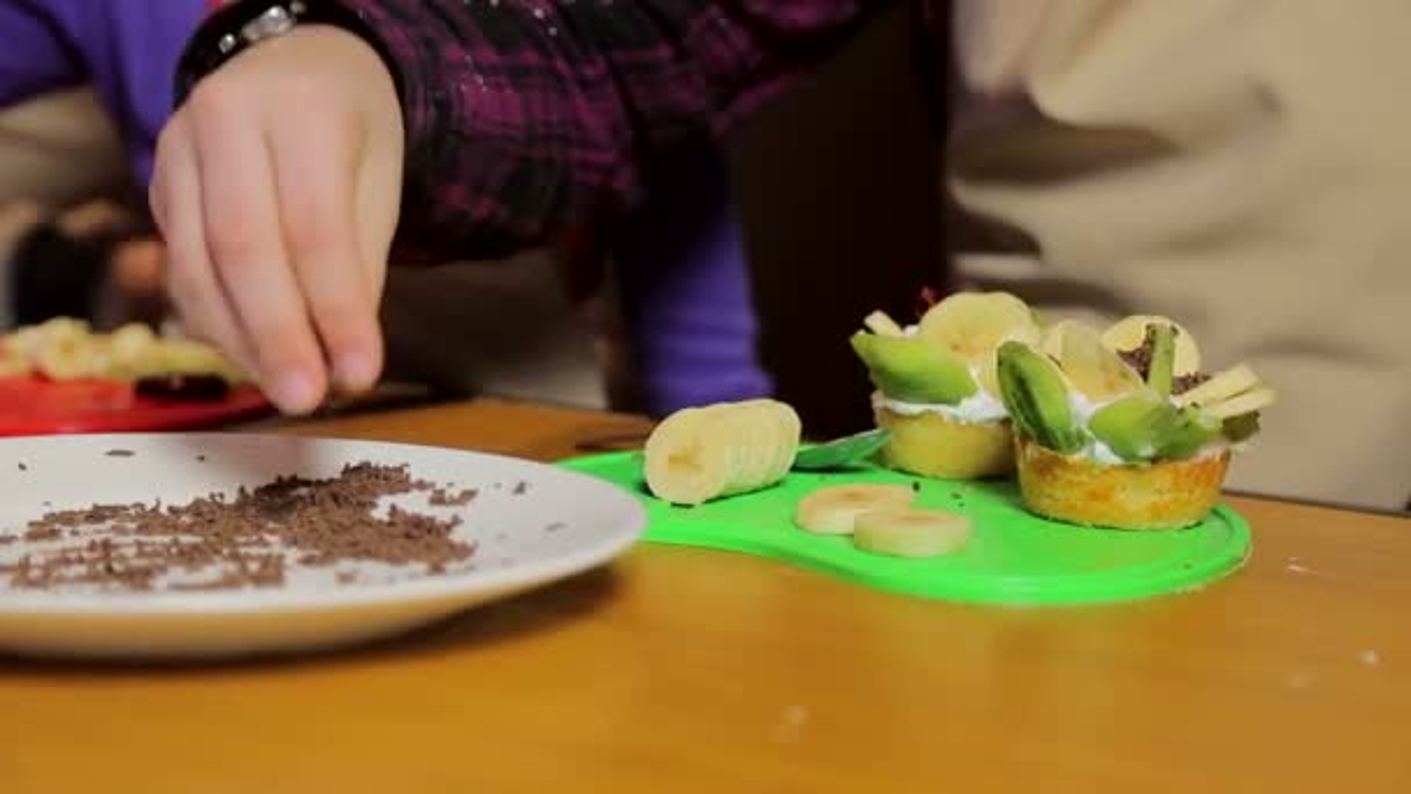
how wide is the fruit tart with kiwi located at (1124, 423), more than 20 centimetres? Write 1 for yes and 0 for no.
0
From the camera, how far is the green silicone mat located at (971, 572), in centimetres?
Maybe 83.6 centimetres.
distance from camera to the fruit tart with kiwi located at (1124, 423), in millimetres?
Looks like 873 millimetres.
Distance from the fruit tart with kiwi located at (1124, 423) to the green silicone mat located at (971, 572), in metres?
I get 0.075 metres.
